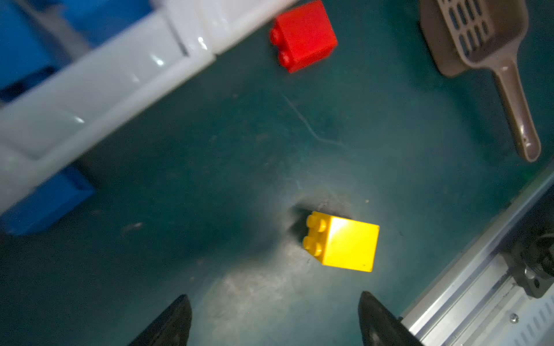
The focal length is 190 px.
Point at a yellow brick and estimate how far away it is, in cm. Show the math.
Location: (339, 240)
Edges: (306, 236), (375, 247)
Size in pixels = √((375 − 306)² + (247 − 236)²) = 70 px
True size ≈ 4.8 cm
Depth = focal length × true size ÷ size in pixels = 190 × 4.8 ÷ 70 = 13.0 cm
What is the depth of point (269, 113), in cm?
15.0
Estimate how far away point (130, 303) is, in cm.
13.3
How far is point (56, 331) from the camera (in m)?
0.125
